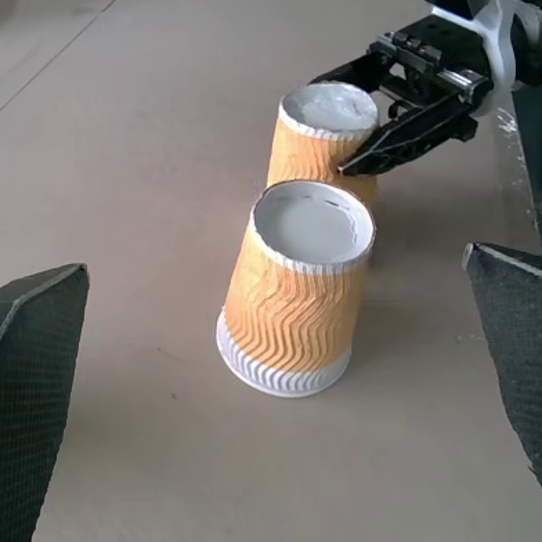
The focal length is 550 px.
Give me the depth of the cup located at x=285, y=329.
23.2 centimeters
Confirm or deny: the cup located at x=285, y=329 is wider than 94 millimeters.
No
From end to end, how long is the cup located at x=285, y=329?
9.9 centimeters
